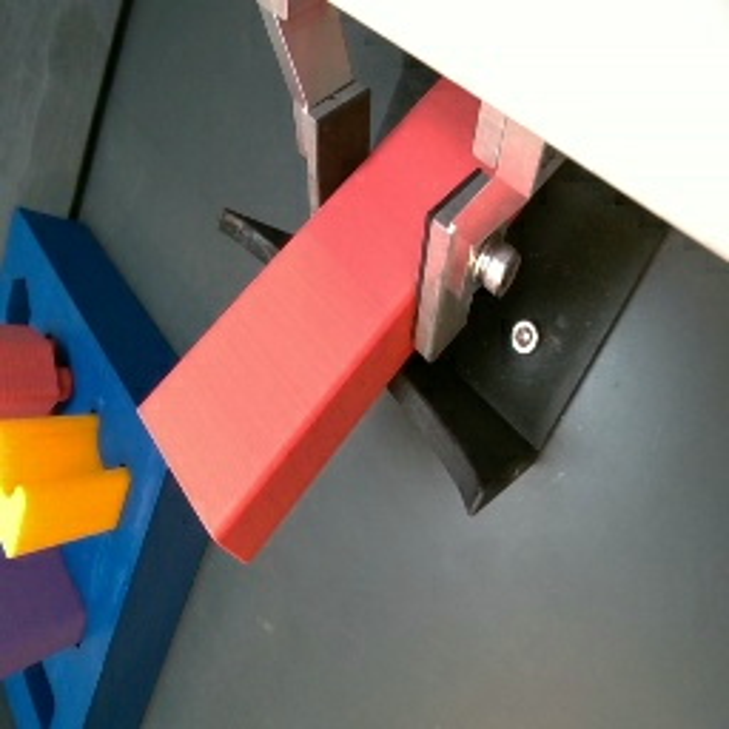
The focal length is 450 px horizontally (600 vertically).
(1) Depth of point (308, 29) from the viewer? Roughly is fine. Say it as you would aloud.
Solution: Five inches
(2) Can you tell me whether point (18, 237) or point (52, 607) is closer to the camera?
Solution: Point (52, 607)
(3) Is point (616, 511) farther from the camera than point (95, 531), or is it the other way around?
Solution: Point (95, 531)
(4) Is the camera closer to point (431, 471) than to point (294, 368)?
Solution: No
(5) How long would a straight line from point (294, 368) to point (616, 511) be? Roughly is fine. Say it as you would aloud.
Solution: Five inches
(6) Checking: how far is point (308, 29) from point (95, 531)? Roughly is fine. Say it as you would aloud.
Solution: Nine inches
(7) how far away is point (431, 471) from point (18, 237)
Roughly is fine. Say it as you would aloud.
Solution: Thirteen inches
